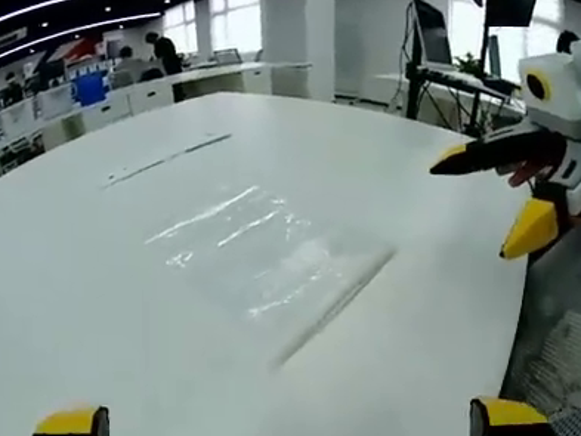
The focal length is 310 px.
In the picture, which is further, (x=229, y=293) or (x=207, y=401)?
(x=229, y=293)

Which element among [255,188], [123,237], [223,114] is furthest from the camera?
[223,114]

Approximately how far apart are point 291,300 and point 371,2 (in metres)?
4.837

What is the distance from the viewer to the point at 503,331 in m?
0.205

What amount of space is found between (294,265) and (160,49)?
14.134ft

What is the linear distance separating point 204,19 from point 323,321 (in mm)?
6821

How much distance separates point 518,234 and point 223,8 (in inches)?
253.75

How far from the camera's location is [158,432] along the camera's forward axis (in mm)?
146

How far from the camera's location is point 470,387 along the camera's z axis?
16.6 centimetres

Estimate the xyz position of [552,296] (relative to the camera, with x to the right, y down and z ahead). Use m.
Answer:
(0.262, 0.065, 0.223)

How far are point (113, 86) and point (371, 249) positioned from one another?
429.0 centimetres

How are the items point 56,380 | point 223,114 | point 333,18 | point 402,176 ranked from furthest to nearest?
1. point 333,18
2. point 223,114
3. point 402,176
4. point 56,380

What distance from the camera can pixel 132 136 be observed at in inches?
29.14

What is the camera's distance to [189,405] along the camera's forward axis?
16.4 cm

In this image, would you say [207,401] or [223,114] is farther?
[223,114]

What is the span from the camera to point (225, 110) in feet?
2.961

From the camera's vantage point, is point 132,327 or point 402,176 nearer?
point 132,327

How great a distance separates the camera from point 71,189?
18.72 inches

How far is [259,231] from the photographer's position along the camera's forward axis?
0.332 m

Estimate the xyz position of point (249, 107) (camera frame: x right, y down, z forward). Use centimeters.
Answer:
(-12.5, -34.6, 92.3)

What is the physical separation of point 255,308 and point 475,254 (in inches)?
9.32

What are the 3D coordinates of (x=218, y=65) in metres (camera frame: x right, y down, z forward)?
(-0.936, -2.059, 3.748)

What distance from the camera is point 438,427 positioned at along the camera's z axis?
0.145 metres
